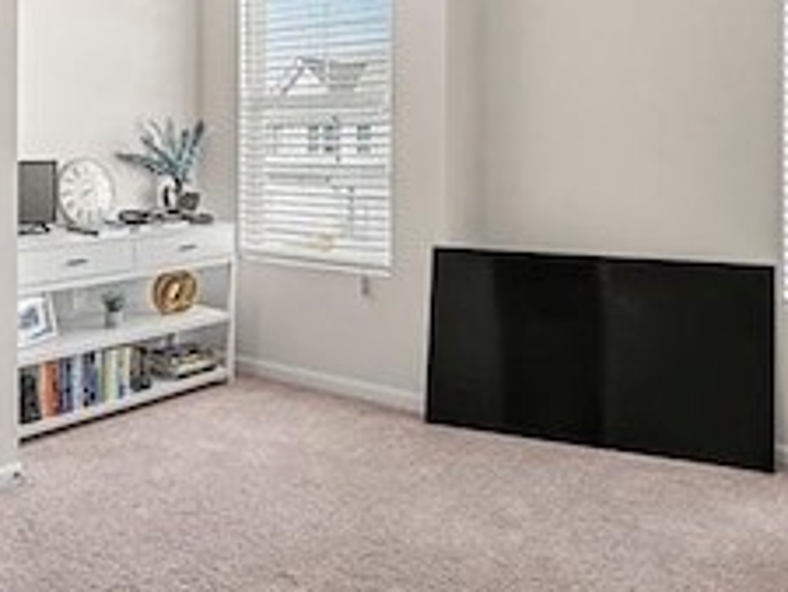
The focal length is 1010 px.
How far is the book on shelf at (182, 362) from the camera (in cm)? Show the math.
Opposite edges: (146, 367), (217, 352)
Actual span ≈ 34.0 cm
Span in the image = √((217 - 146)² + (367 - 352)²) = 73 px
Depth = focal length · actual span / span in the image = 1010 · 34.0 / 73 = 470.4 cm
